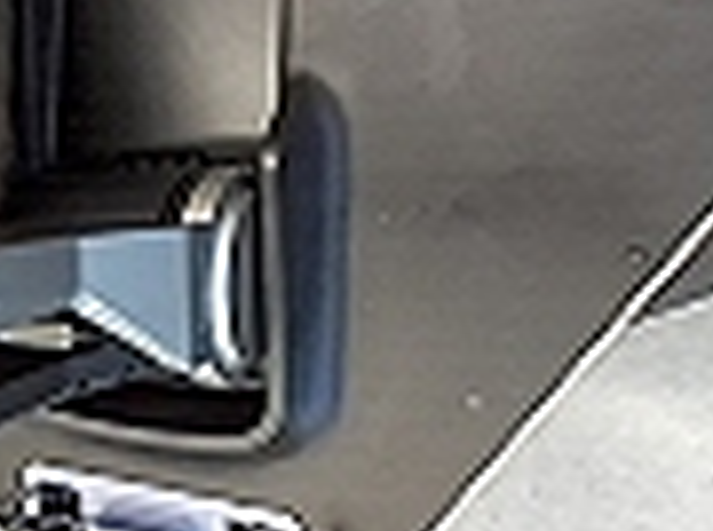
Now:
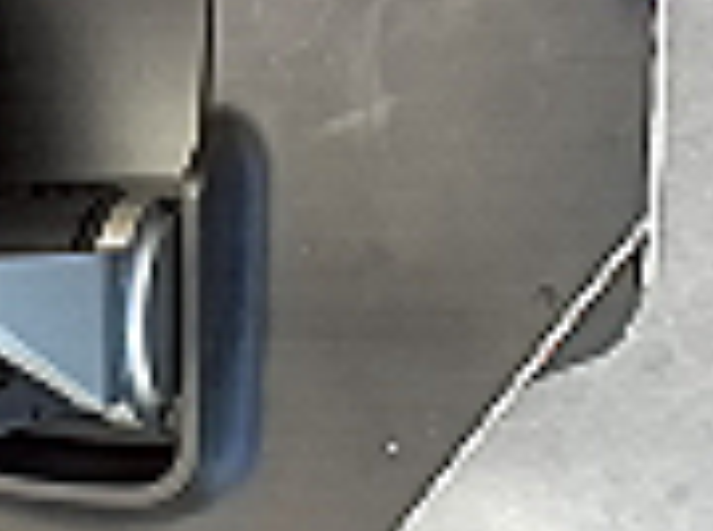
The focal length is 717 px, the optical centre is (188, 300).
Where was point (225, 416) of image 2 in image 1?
[312, 372]
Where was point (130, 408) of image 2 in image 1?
[216, 368]
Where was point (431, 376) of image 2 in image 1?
[515, 334]
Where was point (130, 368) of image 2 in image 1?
[213, 333]
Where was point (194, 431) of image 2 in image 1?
[280, 387]
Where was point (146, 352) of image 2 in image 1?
[228, 318]
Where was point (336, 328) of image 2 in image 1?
[418, 288]
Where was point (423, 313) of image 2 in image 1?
[507, 272]
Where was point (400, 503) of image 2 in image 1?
[482, 454]
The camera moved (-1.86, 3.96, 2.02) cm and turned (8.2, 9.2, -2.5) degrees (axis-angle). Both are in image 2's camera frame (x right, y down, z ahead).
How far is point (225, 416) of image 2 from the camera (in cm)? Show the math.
Match in image 1: (312, 372)
Lens distortion: small
Corrected for the turn = (312, 372) rotated by (-8.2, -9.2, 2.5) degrees = (192, 479)
Disparity in y = 479 - 416 = 63 px
Pixels from centre = 479 - 300 = 179 px
Depth = (focal length * move down - pixels from centre * move ahead) / disparity = (717 * 3.96 - 179 * 2.02) / 63 = (2839.32 - 361.58) / 63 = 2477.74 / 63 = 39.3 cm
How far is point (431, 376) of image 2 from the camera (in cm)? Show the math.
Match in image 1: (515, 334)
Lens distortion: small
Corrected for the turn = (515, 334) rotated by (-8.2, -9.2, 2.5) degrees = (385, 445)
Disparity in y = 445 - 376 = 69 px
Pixels from centre = 445 - 300 = 145 px
Depth = (focal length * move down - pixels from centre * move ahead) / disparity = (717 * 3.96 - 145 * 2.02) / 69 = (2839.32 - 292.9) / 69 = 2546.42 / 69 = 36.9 cm
